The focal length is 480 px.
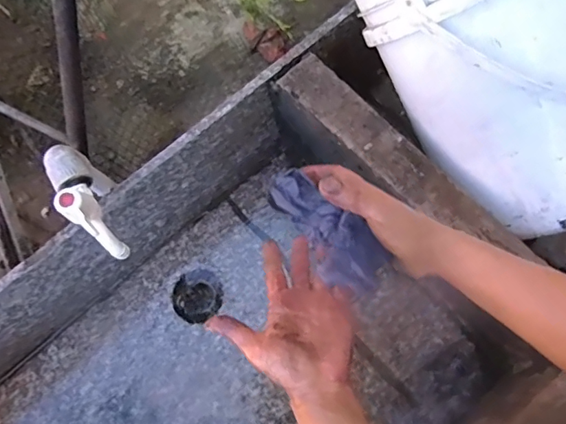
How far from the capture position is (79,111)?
1.189 m

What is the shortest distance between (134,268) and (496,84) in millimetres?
613

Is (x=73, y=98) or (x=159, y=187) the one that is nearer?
(x=159, y=187)

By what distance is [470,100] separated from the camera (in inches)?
20.65

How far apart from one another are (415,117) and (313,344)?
1.132 feet

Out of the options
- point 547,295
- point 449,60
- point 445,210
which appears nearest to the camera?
point 547,295

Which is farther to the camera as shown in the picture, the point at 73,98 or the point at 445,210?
the point at 73,98

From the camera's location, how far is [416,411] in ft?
2.199

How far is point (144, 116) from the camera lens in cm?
169.0

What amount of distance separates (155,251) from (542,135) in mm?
607

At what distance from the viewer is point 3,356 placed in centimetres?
73.2

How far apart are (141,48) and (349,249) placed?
1.718 metres

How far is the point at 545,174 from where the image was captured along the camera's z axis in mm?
539

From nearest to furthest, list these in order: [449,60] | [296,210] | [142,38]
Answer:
1. [296,210]
2. [449,60]
3. [142,38]

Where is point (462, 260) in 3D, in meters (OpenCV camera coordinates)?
(0.139, 0.037, 0.356)

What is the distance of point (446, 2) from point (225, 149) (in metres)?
0.381

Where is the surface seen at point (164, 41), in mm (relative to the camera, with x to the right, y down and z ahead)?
(-435, -638, 1877)

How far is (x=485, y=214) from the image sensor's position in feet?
1.842

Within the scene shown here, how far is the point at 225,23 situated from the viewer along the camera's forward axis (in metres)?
1.840

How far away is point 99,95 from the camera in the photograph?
1783 mm

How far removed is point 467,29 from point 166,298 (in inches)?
23.32

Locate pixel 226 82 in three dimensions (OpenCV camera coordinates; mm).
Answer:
(-195, -465, 1771)

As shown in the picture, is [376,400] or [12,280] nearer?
[12,280]
